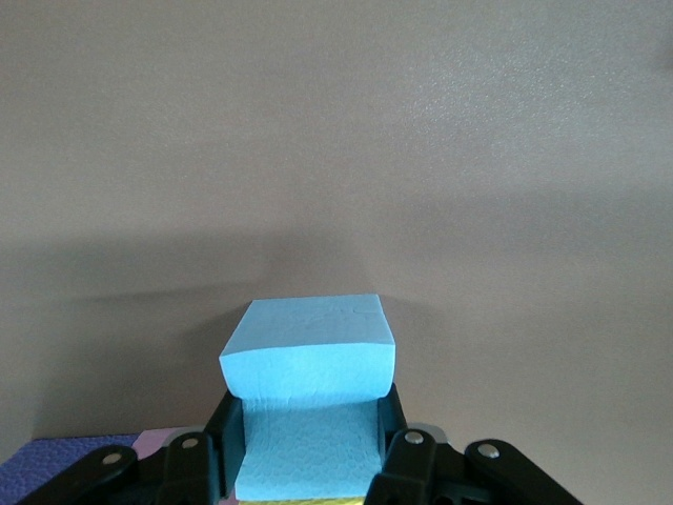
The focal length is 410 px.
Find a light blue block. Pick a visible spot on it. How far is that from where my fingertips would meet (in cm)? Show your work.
Where the fingertips would meet: at (312, 402), depth: about 16.4 cm
Light blue block: at (307, 362), depth: about 13.4 cm
Forward = object depth - fingertip depth = 13.4 - 16.4 = -3.0 cm
Right of the fingertips: about 0.0 cm
Down from the fingertips: about -2.4 cm
Total distance = sqrt(forward^2 + right^2 + down^2) = sqrt((-3.0)^2 + 0.0^2 + (-2.4)^2) = 3.8 cm
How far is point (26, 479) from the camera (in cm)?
18.3
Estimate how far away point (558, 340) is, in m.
0.200
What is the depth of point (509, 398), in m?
0.205
